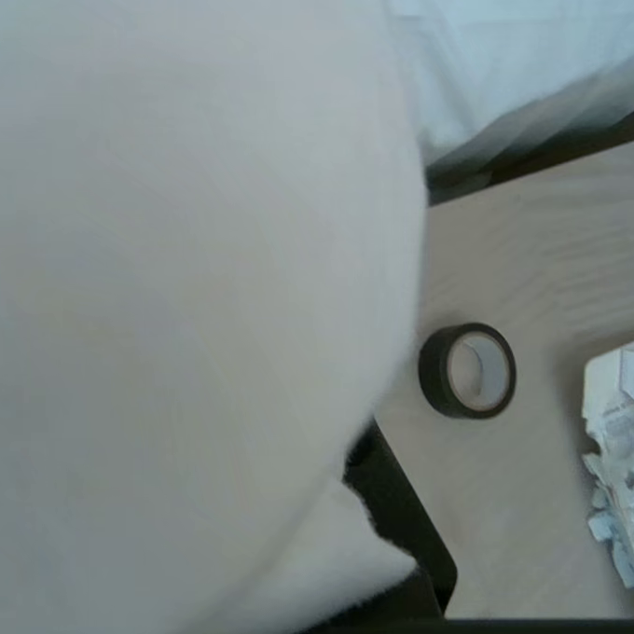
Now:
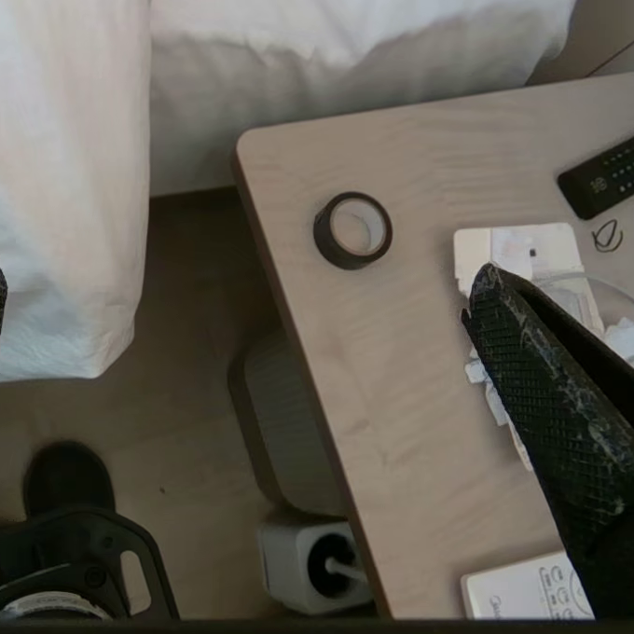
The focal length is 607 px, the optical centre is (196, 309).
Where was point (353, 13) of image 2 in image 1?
[475, 80]
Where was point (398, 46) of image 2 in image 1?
[520, 116]
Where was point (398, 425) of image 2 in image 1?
[522, 611]
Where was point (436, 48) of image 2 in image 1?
[559, 111]
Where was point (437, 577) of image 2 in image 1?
out of view
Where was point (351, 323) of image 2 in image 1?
[466, 488]
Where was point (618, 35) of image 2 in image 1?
out of view
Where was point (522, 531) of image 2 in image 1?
out of view
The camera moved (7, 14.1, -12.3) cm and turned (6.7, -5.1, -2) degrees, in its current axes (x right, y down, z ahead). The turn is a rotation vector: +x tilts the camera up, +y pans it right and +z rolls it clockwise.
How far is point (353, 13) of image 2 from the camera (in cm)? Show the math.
Match in image 1: (475, 80)
Lens distortion: small
With the camera's turn undone = (475, 80) rotated by (-6.7, 5.1, 2) degrees = (539, 160)
Parallax in x = 539 - 353 = 186 px
Pixels from centre = 539 - 196 = 343 px
Depth = (focal length * move right - pixels from centre * move ahead) / parallax = (607 * 7 - 343 * (-12.3)) / 186 = (4249 - (-4218.9)) / 186 = 8467.9 / 186 = 45.5 cm
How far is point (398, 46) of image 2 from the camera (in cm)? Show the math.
Match in image 1: (520, 116)
Lens distortion: small
With the camera's turn undone = (520, 116) rotated by (-6.7, 5.1, 2) degrees = (588, 196)
Parallax in x = 588 - 398 = 190 px
Pixels from centre = 588 - 196 = 392 px
Depth = (focal length * move right - pixels from centre * move ahead) / parallax = (607 * 7 - 392 * (-12.3)) / 190 = (4249 - (-4821.6)) / 190 = 9070.6 / 190 = 47.7 cm
